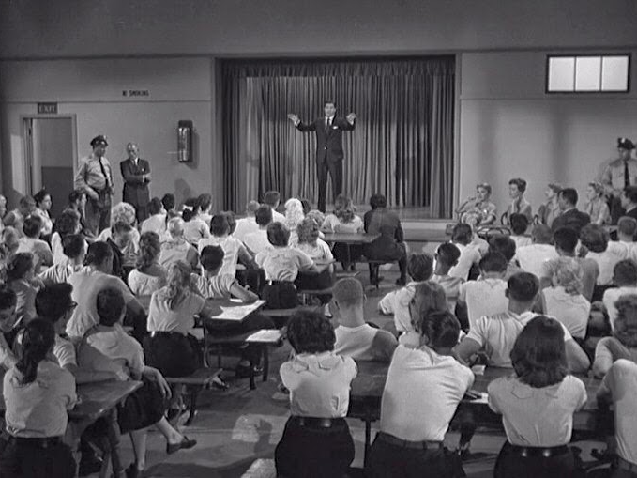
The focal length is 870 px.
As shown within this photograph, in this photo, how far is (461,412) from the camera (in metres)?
3.88

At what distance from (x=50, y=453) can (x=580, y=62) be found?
35.5 ft

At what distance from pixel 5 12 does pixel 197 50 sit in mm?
3330

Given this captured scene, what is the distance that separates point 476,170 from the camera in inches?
518

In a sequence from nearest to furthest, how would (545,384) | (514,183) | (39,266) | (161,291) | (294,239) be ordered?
(545,384) < (161,291) < (39,266) < (294,239) < (514,183)

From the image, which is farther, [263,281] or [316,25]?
[316,25]

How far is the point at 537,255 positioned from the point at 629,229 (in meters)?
0.81

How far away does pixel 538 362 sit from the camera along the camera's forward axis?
349 centimetres

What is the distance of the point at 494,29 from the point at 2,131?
8.14 meters

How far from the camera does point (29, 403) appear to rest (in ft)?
12.0

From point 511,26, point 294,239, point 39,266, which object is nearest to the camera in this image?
point 39,266

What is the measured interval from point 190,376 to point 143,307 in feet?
1.80

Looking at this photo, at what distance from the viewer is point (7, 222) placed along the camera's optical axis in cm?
873

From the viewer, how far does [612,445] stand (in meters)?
3.82

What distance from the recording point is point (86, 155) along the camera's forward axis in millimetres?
14228

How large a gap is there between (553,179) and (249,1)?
5370 millimetres

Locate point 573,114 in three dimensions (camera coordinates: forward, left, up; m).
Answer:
(12.80, -3.73, 1.83)

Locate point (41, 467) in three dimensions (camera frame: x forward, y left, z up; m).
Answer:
(3.67, 1.16, -0.96)

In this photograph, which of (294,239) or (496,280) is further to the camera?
(294,239)

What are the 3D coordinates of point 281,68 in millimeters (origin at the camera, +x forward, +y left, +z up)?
(13874, 581, 2709)

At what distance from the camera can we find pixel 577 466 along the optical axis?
12.5 ft

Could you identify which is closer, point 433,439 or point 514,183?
point 433,439

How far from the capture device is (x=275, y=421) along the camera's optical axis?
5742 millimetres
